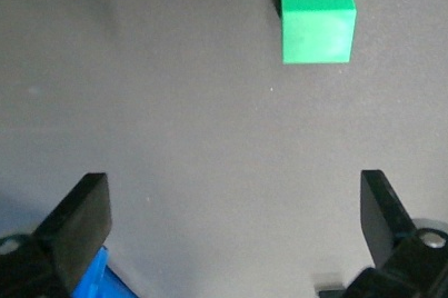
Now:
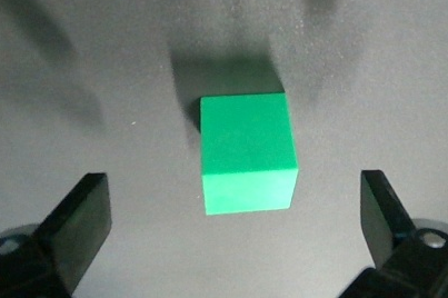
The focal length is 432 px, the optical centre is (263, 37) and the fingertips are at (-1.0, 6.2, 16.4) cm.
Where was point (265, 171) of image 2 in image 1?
[330, 11]
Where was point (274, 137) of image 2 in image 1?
out of view
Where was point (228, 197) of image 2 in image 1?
[301, 40]
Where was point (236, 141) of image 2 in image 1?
out of view
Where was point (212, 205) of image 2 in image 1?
[289, 48]
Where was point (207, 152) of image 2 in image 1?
[286, 3]
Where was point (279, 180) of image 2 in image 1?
[340, 25]
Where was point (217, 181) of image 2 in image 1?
[293, 19]
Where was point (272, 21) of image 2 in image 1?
out of view
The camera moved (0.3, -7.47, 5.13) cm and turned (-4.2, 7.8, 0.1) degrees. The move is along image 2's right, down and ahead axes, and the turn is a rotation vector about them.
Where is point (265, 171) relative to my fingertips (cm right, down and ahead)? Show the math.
Same point in image 1: (330, 11)
Lens distortion: small
With the camera's turn undone = (330, 11) rotated by (4.2, -7.8, -0.1) degrees = (271, -21)
Parallax in y = -21 - 171 = -192 px
Pixels from centre = -21 - 37 = -58 px
Depth = (focal length · move down - pixels from centre · move ahead) / parallax = (432 · (-7.47) - (-58) · 5.13) / (-192) = (-3227.04 - (-297.54)) / (-192) = -2929.5 / (-192) = 15.3 cm
Right of the camera = (x - centre x) · depth / focal length = (265 - 263) · 15.3 / 432 = 0.1 cm
Down from the camera = (y - centre y) · depth / focal length = (171 - 37) · 15.3 / 432 = 4.7 cm
From the fingertips = (right, down, depth) - fingertips = (0.1, 4.7, 15.3) - (-1.0, 6.2, 16.4) = (1.1, -1.5, -1.1) cm
Between the fingers? maybe
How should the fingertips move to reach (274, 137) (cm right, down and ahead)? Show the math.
Same point in image 1: out of view, so can't triangulate
Depth ≈ 16.3 cm
Right of the camera = (x - centre x) · depth / focal length = (274 - 263) · 16.3 / 432 = 0.4 cm
Down from the camera = (y - centre y) · depth / focal length = (137 - 37) · 16.3 / 432 = 3.8 cm
From the fingertips = (right, down, depth) - fingertips = (0.4, 3.8, 16.3) - (-1.0, 6.2, 16.4) = (1.4, -2.4, -0.1) cm
Between the fingers? no
